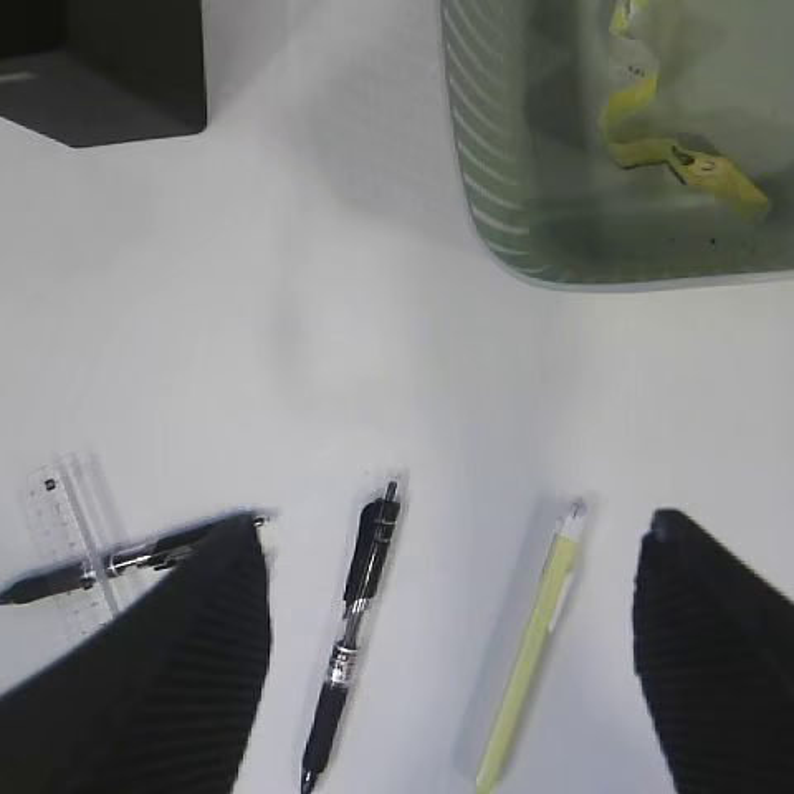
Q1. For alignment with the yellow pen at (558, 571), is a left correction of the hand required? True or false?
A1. false

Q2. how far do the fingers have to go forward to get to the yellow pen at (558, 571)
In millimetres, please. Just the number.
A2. 170

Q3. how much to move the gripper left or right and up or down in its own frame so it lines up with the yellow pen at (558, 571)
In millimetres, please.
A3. right: 50, then down: 144

